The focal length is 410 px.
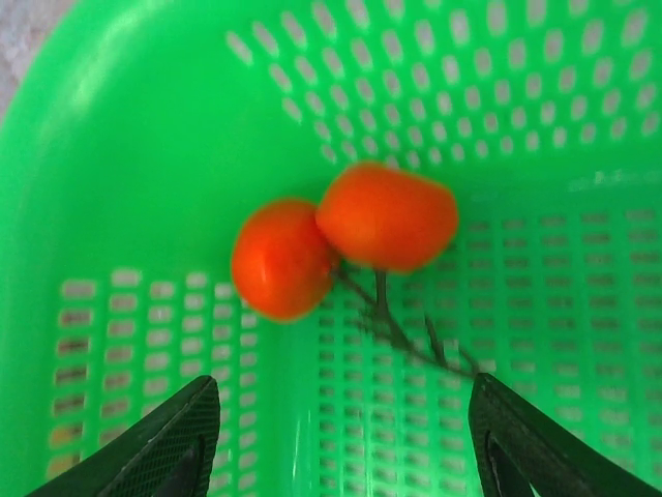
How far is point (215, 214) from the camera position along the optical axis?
0.447 ft

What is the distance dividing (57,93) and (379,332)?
4.66 inches

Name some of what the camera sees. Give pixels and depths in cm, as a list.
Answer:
- bright green perforated plastic basket [124, 145]: 10.6 cm

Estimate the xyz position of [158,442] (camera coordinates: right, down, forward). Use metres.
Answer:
(-0.029, 0.032, 0.066)

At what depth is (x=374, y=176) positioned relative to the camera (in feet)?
0.395

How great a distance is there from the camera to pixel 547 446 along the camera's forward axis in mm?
61

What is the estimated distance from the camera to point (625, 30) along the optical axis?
0.083 m

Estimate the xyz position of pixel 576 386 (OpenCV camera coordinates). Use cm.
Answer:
(7.3, 4.2, 12.1)

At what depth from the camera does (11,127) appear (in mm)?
98

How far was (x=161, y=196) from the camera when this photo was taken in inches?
4.75

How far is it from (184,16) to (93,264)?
68mm

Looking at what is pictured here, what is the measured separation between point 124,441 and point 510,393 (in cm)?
7.0

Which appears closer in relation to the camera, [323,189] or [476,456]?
[476,456]

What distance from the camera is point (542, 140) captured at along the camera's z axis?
118 mm

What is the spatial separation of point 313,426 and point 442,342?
60 millimetres

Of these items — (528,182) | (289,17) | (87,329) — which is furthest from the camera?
(528,182)

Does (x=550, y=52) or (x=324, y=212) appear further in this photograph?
(x=324, y=212)

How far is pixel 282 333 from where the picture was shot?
0.164m
